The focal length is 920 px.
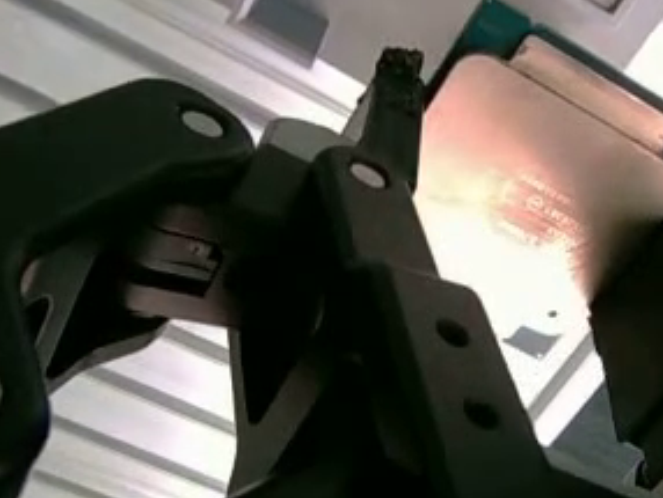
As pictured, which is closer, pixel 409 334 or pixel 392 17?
pixel 409 334

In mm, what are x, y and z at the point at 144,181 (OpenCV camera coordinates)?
(-19, -7, 97)

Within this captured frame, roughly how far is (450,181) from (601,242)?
27mm

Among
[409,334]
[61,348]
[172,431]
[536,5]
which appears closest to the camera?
[409,334]

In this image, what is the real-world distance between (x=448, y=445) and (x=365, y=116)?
2.66 inches

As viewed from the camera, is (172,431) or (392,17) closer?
(392,17)

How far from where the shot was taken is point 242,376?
0.363ft

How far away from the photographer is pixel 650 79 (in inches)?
14.04

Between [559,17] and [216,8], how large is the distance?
0.132m

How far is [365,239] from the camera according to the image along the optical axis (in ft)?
0.317

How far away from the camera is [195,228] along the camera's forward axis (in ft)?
0.344

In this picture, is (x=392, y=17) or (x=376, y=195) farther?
(x=392, y=17)

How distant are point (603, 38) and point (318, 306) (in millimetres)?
279

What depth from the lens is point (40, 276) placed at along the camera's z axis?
90mm

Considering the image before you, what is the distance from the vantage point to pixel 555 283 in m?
0.151

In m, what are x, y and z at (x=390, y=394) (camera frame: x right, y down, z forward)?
(0.005, 0.013, 0.079)

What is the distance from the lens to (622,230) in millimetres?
144

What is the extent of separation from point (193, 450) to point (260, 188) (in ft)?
1.290

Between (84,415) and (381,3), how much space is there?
25.9 cm

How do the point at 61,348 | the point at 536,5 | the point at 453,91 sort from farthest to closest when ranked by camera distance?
the point at 536,5
the point at 453,91
the point at 61,348

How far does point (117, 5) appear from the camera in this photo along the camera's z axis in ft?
1.207

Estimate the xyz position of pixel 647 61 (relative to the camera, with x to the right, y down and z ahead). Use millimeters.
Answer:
(126, -75, 353)

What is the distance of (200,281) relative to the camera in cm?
10.8
